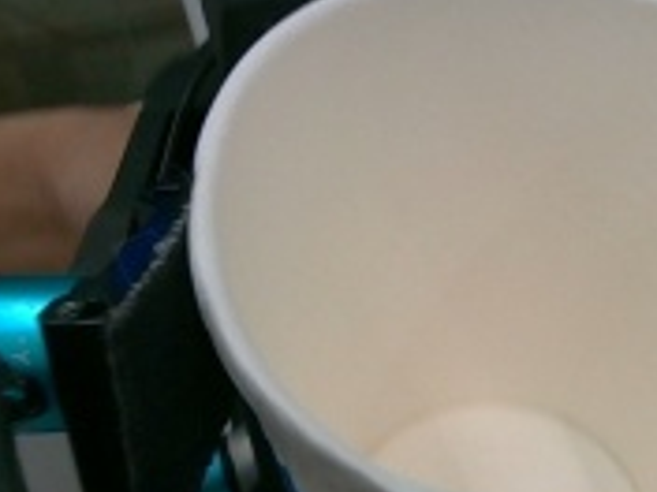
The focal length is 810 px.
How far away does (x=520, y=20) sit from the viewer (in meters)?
0.10

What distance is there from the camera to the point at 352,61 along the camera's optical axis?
0.10 metres

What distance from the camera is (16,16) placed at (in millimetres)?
2544

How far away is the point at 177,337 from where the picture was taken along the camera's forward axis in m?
0.09

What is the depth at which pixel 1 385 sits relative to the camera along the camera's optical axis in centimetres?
8.2

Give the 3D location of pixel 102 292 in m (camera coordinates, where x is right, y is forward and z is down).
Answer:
(-0.021, 0.083, 0.005)

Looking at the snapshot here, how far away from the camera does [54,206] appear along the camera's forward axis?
0.924 feet

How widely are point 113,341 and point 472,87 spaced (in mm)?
56

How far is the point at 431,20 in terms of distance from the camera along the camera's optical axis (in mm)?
103

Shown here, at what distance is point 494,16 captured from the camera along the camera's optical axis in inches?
4.08

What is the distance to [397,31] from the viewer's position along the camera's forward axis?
10.2 cm

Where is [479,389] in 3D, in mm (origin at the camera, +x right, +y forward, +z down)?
(27, 140, 25)

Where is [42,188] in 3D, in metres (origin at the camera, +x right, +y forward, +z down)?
(-0.091, 0.283, -0.019)
